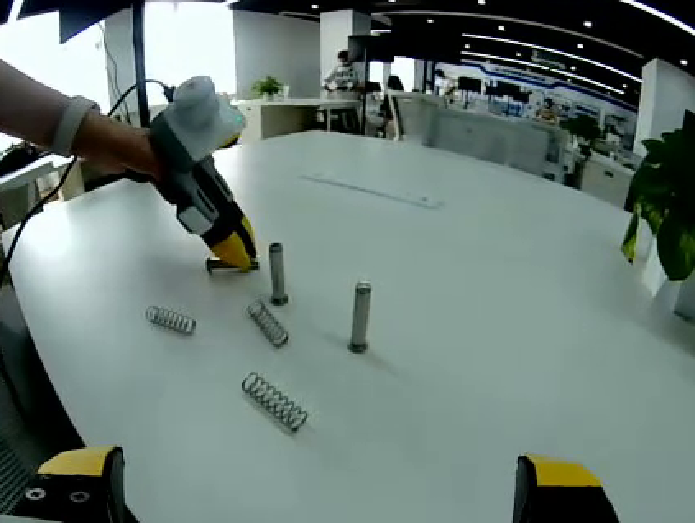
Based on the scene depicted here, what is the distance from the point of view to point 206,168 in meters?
0.33

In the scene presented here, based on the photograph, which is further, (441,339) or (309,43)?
(309,43)

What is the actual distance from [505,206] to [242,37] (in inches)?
212.67

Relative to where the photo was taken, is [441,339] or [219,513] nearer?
[219,513]

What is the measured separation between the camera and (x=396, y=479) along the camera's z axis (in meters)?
0.18

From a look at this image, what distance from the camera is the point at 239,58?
4513 millimetres

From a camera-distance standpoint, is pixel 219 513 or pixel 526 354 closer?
pixel 219 513

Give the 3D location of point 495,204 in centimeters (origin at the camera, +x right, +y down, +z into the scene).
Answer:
(29.5, -11.6, 64.7)

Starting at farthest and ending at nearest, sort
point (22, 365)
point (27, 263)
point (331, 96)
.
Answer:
point (331, 96)
point (27, 263)
point (22, 365)

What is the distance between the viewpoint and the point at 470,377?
0.25 meters

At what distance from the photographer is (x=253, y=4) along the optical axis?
14.005 feet

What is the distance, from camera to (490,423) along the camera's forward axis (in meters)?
0.21

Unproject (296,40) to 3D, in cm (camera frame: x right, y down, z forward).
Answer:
(-76.6, -386.6, 513.9)

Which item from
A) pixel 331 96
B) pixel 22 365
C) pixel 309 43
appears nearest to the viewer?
pixel 22 365

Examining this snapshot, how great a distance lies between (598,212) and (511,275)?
0.57 m

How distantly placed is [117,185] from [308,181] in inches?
19.14

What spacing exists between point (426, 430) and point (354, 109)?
13.780ft

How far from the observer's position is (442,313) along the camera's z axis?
12.86 inches

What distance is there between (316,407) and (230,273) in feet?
0.66

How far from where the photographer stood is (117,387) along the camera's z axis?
21.3cm

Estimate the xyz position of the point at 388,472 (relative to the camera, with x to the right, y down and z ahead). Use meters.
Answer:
(0.028, 0.125, 0.181)

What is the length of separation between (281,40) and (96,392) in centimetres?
614.1

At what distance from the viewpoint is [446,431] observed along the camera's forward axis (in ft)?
0.68
